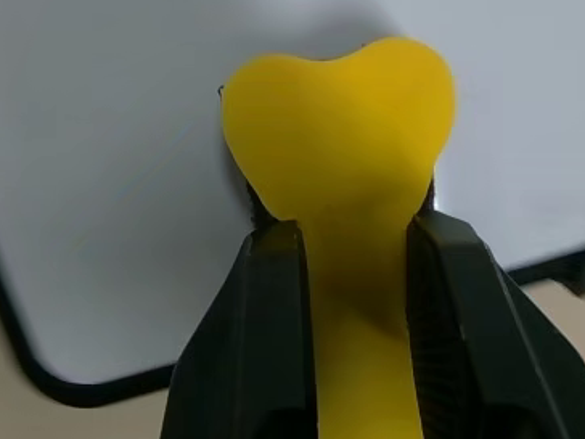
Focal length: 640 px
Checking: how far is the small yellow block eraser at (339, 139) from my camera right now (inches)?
3.7 inches
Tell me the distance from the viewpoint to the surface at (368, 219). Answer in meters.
0.094 meters
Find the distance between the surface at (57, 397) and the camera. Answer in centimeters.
10.5 centimeters
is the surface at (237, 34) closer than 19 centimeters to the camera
yes
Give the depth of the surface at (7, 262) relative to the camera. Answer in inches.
4.0 inches
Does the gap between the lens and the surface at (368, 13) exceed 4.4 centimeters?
yes
